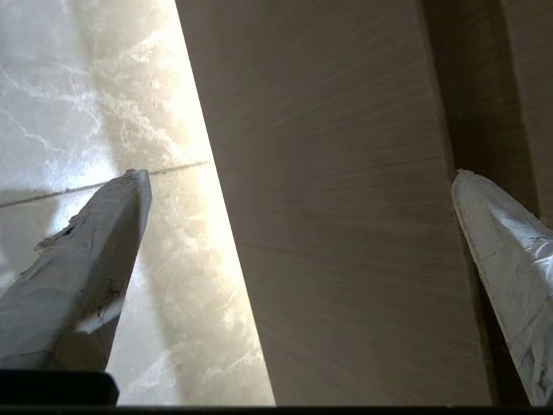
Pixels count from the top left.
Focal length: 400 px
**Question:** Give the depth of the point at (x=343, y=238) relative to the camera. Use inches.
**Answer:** 9.0

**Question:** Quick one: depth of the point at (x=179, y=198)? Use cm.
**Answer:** 57.9

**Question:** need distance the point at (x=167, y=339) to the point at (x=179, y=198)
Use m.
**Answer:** 0.204

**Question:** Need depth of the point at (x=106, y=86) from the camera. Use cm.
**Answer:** 53.5

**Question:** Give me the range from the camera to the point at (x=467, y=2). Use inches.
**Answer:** 5.3

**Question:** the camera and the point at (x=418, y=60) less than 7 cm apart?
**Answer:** no

